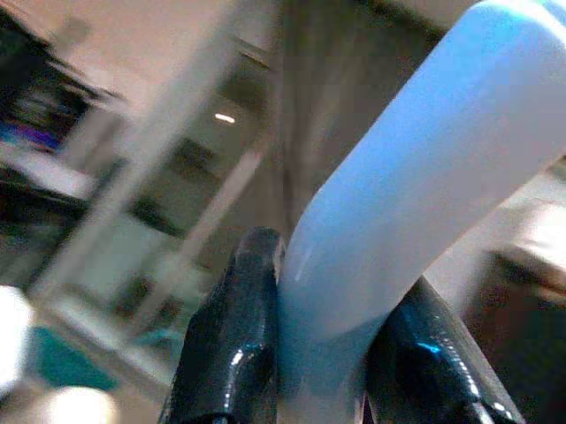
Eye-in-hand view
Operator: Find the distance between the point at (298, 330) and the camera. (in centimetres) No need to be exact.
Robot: 7
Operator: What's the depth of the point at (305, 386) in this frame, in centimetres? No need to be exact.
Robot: 7
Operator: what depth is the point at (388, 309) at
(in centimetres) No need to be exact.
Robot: 6
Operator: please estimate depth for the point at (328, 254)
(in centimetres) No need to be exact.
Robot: 6
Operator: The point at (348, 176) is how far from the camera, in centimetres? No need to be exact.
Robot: 6
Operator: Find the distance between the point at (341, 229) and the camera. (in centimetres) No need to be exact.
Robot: 6
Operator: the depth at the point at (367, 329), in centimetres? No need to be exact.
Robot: 6
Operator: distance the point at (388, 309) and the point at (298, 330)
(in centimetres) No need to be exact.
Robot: 2
